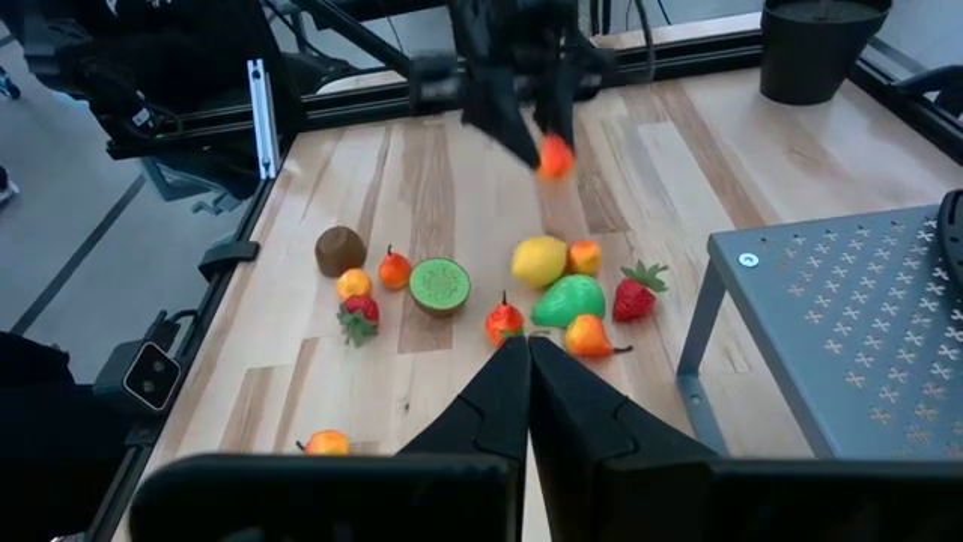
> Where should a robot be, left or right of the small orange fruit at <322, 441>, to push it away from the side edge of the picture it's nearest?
Left.
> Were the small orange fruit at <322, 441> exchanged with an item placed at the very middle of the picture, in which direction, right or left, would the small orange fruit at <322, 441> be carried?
Right.
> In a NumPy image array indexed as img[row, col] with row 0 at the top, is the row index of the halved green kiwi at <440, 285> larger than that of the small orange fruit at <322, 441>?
No.
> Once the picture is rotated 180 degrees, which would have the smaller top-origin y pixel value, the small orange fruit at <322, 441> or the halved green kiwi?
The small orange fruit.
